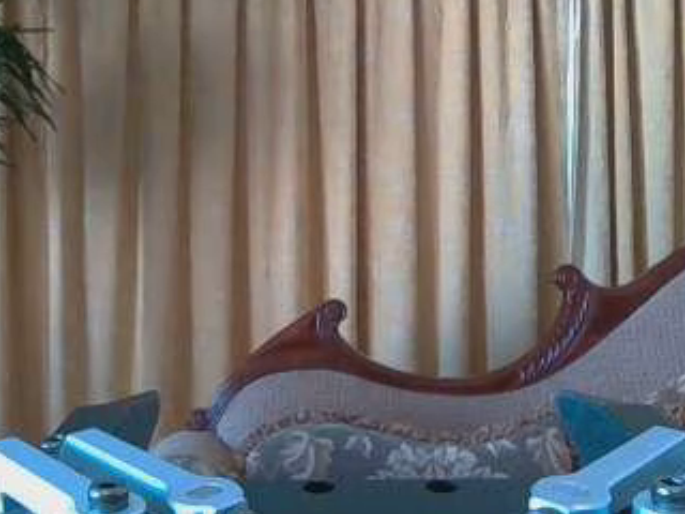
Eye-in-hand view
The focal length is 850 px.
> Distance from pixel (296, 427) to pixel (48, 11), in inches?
61.9 in.
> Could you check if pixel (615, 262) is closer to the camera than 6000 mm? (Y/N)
Y.
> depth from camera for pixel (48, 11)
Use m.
2.539 m.
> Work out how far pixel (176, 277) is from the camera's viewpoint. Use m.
2.594 m.
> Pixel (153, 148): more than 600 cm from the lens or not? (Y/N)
N.
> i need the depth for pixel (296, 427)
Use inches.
69.8 in.
